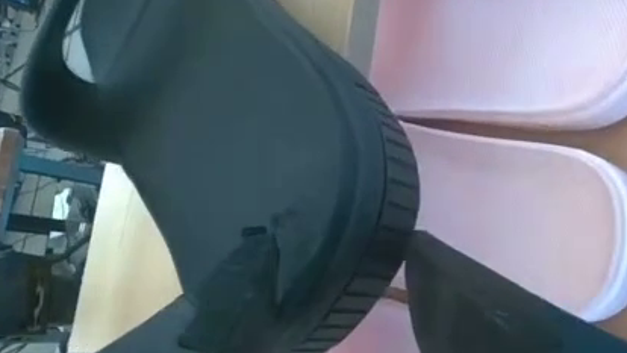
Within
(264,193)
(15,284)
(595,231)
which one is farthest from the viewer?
(15,284)

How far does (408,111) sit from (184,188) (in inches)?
6.04

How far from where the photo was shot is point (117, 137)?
198mm

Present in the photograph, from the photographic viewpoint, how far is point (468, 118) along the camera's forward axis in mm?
252

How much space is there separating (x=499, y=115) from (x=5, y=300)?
19.65 inches

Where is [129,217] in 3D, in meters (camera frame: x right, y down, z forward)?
(-0.095, 0.021, 0.251)

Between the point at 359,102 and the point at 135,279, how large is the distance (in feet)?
0.54

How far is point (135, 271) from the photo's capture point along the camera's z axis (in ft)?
0.76

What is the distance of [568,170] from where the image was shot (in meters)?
0.21

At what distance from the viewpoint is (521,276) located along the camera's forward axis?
0.710ft

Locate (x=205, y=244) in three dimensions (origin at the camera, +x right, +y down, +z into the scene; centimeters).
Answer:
(-3.3, 2.0, 14.7)

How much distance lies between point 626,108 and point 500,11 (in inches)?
3.00

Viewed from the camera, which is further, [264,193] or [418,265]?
[264,193]

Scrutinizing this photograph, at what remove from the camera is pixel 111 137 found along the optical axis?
0.20 m

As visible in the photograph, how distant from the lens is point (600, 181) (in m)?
0.20

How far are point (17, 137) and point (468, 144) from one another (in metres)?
1.70

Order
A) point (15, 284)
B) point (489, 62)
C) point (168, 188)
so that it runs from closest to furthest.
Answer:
point (168, 188), point (489, 62), point (15, 284)

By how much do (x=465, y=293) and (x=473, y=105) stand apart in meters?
0.18

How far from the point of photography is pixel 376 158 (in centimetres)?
10.5

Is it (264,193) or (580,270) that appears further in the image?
(580,270)

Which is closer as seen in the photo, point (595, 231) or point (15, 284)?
point (595, 231)

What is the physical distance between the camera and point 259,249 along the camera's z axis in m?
0.09

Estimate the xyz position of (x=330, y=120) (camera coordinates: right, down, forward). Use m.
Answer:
(0.004, -0.013, 0.112)
